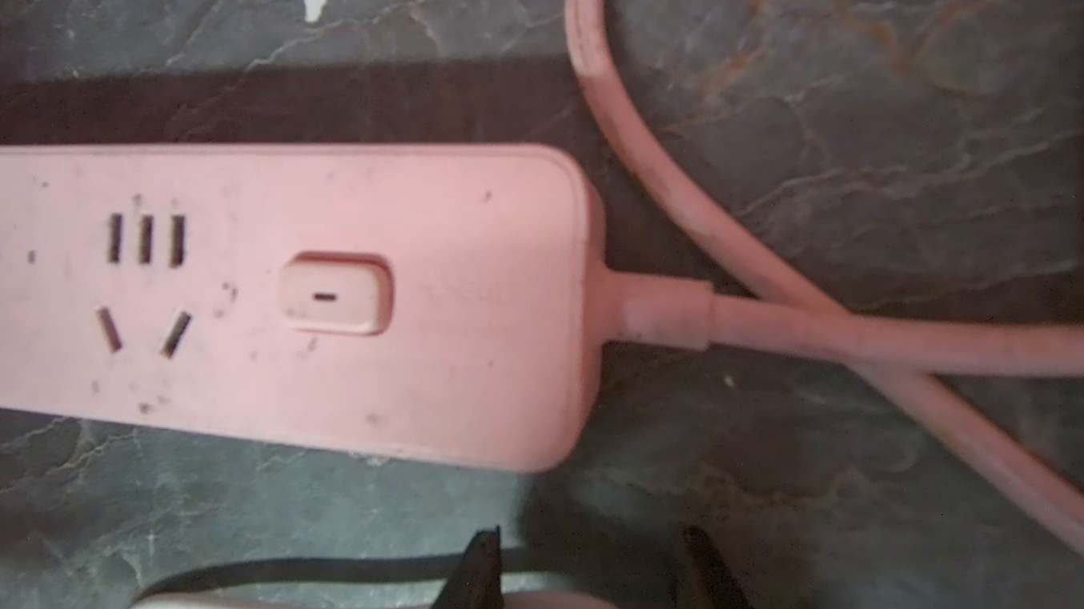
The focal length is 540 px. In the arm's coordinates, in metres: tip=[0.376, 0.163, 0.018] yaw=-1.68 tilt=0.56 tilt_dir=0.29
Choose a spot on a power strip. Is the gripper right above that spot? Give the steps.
Power strip: at (346, 297)
Where the gripper would land: (590, 548)
Offset right in the picture ≈ -0.030 m
Offset up in the picture ≈ 0.044 m
Picture right, in the arm's axes = (cos(yaw), sin(yaw)) = (cos(-1.68), sin(-1.68)) = (-0.109, -0.994)
Picture up, in the arm's axes = (-sin(yaw), cos(yaw)) = (0.994, -0.109)
Move = offset right × picture right + offset up × picture up = -0.030 × (-0.109, -0.994) + 0.044 × (0.994, -0.109) = (0.047, 0.025) m
Target = tip + move = (0.376, 0.163) + (0.047, 0.025) = (0.423, 0.188) m
Length of the move = √(0.047² + 0.025²) = 0.053 m
Lined up (within 0.02 m)? 0.053 ≥ 0.02, so no
